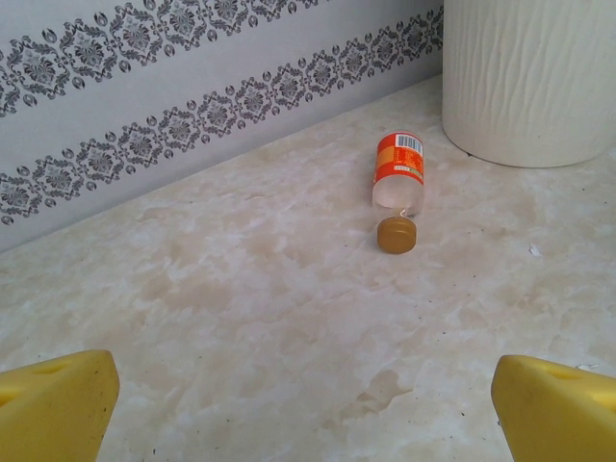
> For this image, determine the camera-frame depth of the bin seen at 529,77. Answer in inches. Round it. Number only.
15
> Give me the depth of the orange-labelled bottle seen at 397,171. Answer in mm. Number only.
416
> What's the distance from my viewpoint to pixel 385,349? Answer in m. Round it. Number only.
0.34
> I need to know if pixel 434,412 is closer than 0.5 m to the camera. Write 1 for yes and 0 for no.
1
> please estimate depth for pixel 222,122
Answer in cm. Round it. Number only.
58
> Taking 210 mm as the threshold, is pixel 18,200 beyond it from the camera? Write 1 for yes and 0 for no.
1
